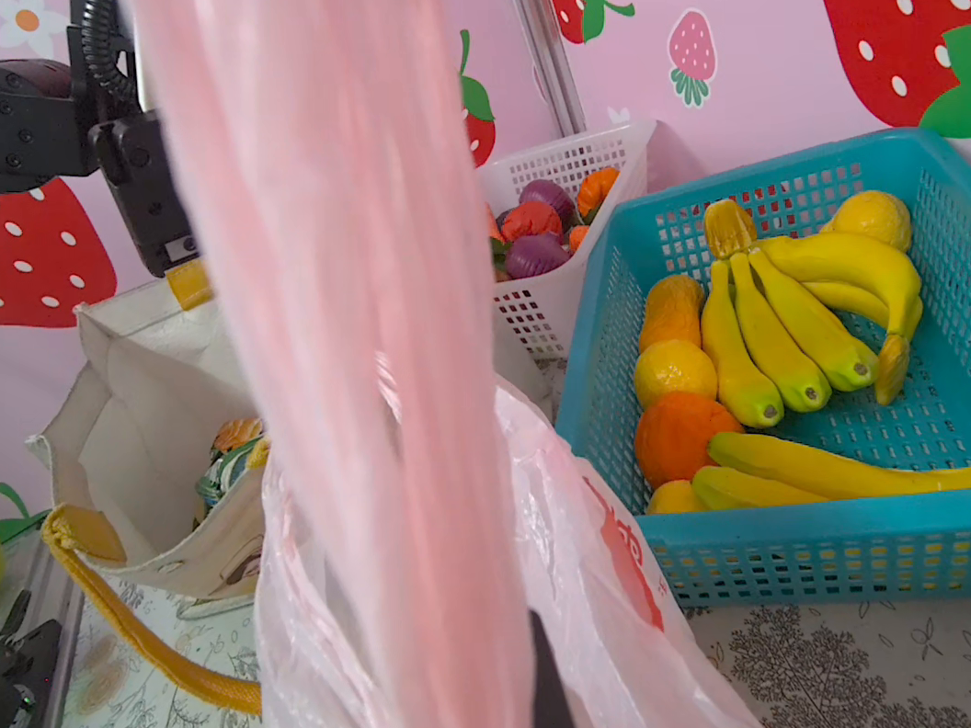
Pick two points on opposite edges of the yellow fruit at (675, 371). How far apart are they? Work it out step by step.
Physical size ~ 5.4 cm
Edge pixels: (634, 377), (713, 366)
Size in the image = sqrt((713 - 634)**2 + (377 - 366)**2) = 80 px
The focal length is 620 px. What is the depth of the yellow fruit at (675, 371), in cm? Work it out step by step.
Distance from the camera = focal length * physical size / size in the image = 620 * 5.4 / 80 = 41.9 cm
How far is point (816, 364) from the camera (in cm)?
39.0
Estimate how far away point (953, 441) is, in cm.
37.2
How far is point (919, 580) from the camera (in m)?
0.292
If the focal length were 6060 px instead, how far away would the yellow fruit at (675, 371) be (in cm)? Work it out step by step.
Distance from the camera = focal length * physical size / size in the image = 6060 * 5.4 / 80 = 409.1 cm
